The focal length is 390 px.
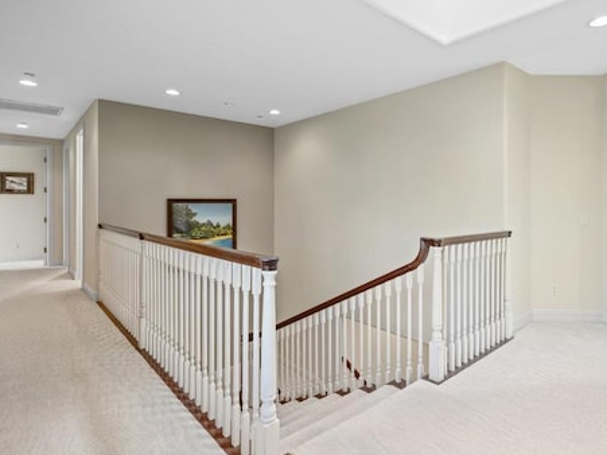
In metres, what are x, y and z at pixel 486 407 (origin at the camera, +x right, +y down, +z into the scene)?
(1.11, 1.08, 2.29)

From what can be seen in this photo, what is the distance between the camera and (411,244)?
4.42 meters

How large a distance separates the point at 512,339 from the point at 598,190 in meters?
1.83

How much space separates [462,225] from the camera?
3831 mm

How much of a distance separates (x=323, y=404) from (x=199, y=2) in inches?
124

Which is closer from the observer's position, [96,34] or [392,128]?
[96,34]

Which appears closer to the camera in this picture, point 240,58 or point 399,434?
point 399,434

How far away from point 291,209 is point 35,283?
4.04 m

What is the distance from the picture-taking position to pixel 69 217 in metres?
7.53

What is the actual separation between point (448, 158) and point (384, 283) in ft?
5.93

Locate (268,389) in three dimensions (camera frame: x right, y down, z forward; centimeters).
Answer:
(-15, 74, 181)

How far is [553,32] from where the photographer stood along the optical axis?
2.79m

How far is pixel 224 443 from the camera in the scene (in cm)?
205

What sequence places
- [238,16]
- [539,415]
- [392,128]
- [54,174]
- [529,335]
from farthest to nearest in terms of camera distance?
[54,174]
[392,128]
[529,335]
[238,16]
[539,415]

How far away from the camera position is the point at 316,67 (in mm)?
3710

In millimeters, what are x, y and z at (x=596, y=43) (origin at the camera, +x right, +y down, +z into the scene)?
(2452, -1534, 2975)

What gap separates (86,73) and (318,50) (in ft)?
7.79

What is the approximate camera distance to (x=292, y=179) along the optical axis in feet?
20.7

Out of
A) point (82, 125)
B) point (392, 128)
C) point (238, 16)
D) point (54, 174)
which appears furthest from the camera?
point (54, 174)

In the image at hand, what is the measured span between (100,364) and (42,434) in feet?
3.09

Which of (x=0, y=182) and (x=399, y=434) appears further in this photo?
(x=0, y=182)

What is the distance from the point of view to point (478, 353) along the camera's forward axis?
3045mm

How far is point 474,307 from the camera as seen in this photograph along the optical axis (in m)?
3.08
